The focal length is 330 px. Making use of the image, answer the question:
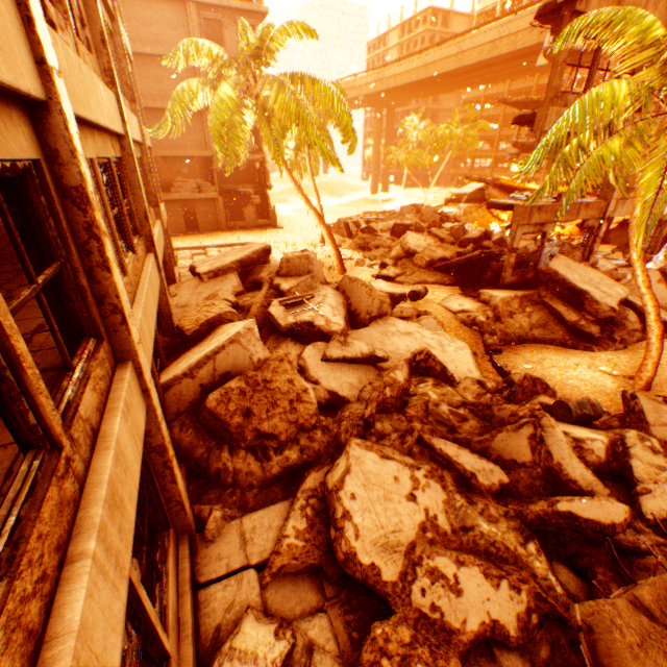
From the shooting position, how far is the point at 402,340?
9.91 meters

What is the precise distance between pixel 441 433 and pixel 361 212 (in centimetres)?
5870

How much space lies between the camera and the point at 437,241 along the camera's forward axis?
18938 mm

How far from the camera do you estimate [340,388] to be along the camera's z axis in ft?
24.2

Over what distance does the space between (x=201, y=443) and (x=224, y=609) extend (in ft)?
8.29

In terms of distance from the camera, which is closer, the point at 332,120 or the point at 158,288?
the point at 158,288

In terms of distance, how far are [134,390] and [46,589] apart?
2.12m

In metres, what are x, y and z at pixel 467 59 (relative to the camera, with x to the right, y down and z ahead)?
(16.45, -33.61, 40.97)

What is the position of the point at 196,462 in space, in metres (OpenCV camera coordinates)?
(-2.56, 2.40, 6.22)

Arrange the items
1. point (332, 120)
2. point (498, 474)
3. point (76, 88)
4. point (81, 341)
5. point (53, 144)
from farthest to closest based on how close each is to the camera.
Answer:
point (332, 120) → point (498, 474) → point (76, 88) → point (81, 341) → point (53, 144)

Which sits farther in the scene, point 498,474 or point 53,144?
point 498,474

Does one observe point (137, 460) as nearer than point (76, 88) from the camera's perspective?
Yes

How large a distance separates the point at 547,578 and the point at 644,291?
787 cm

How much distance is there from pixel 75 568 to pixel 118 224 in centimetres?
564

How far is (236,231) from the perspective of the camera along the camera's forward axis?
98.3 feet

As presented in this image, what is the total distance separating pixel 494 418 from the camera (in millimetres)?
6508

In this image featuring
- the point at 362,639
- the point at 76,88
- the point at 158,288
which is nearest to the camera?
the point at 76,88

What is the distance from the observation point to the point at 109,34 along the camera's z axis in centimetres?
902

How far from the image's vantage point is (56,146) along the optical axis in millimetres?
2686

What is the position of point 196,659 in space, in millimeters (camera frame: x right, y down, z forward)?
(-1639, 3895, 3988)

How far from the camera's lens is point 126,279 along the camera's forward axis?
485 centimetres

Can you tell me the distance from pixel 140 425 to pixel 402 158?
6610cm

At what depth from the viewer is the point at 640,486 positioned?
17.7 ft
